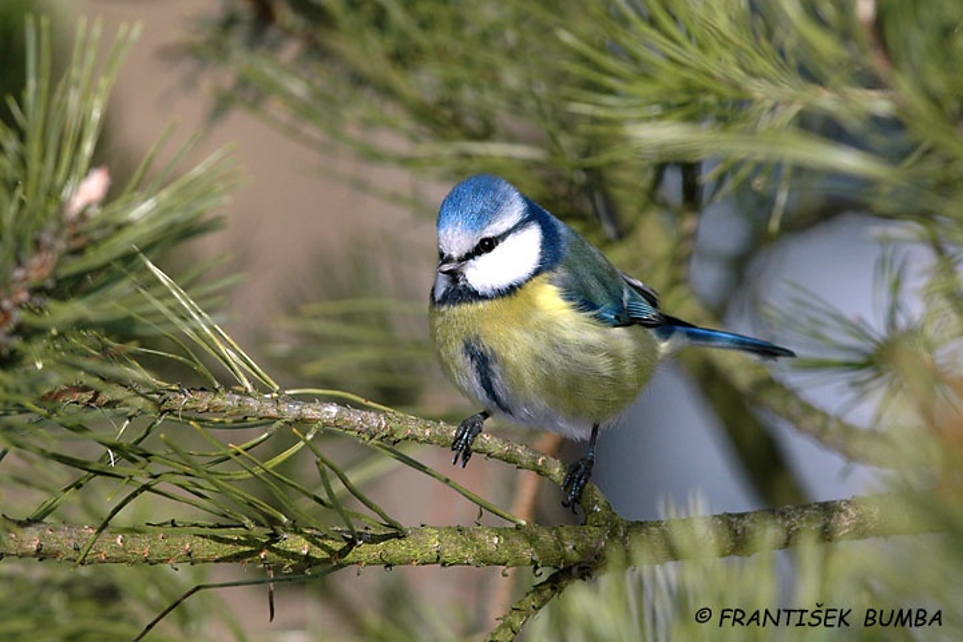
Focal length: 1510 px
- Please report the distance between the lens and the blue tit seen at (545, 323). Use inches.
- 15.0 in
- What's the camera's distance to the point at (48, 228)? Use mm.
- 259 mm
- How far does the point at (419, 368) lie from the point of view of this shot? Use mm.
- 399 mm
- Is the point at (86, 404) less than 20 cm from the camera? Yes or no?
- no
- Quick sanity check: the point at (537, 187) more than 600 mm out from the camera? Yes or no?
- no
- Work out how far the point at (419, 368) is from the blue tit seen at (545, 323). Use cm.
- 3.9 cm
